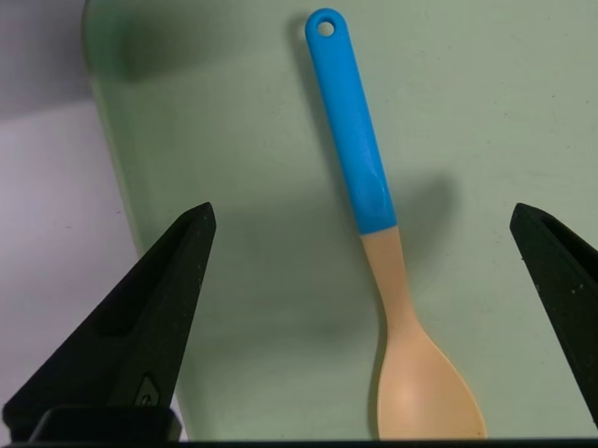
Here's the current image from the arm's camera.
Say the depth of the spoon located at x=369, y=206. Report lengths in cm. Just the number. 14.3
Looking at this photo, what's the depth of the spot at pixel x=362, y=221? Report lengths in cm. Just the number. 14.5
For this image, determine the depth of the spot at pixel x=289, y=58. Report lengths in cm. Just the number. 15.3
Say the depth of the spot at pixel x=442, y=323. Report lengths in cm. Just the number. 15.8
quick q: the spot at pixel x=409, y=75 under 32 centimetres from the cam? yes
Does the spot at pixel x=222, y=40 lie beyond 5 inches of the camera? yes
